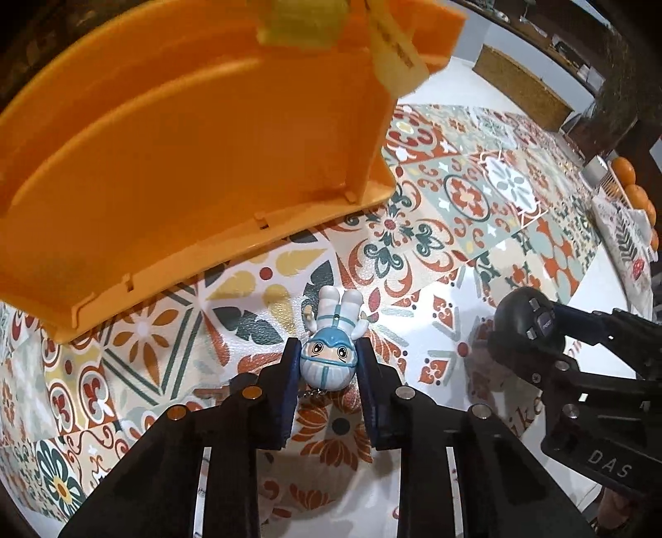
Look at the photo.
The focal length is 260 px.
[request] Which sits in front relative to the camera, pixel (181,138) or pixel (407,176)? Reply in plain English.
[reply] Pixel (181,138) is nearer the lens.
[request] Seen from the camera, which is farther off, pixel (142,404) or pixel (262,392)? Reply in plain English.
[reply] My answer is pixel (142,404).
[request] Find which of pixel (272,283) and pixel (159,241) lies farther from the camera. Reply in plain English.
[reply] My answer is pixel (272,283).
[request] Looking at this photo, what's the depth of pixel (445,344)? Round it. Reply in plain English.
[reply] The depth is 0.15m.
